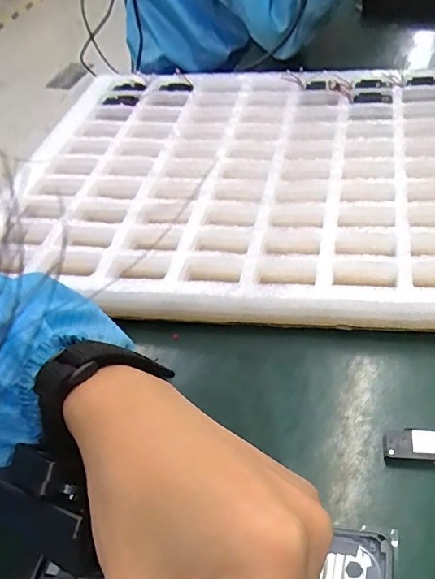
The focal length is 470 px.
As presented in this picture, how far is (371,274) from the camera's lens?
329 mm

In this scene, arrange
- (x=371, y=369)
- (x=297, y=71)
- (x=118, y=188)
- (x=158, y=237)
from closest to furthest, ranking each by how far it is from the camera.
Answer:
(x=371, y=369), (x=158, y=237), (x=118, y=188), (x=297, y=71)

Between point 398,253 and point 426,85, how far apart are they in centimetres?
27.0

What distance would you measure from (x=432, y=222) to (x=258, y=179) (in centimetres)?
16.1

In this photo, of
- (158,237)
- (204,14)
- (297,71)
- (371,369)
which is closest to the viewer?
(371,369)

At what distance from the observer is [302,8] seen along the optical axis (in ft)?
2.340

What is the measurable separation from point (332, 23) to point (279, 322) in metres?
0.535

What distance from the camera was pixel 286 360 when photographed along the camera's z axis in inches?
12.48

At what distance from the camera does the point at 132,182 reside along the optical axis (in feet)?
1.521

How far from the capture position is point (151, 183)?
0.463 m

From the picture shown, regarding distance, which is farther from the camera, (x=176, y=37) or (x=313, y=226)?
(x=176, y=37)

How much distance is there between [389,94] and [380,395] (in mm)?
367

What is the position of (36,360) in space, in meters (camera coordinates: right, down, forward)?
(-0.086, 0.037, 0.238)

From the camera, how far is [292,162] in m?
0.464

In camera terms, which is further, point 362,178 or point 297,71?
point 297,71

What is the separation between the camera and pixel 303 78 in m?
0.582

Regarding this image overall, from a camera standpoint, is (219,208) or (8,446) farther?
(219,208)

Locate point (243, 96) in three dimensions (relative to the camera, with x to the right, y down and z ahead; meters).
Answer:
(0.035, -0.205, 0.571)

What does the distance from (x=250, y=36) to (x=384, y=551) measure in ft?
2.559

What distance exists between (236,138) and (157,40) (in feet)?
1.437

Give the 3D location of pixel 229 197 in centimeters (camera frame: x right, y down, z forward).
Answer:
(1.4, -7.5, 43.2)

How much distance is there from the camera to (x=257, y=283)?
1.127 feet

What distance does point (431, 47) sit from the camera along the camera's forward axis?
0.708 m
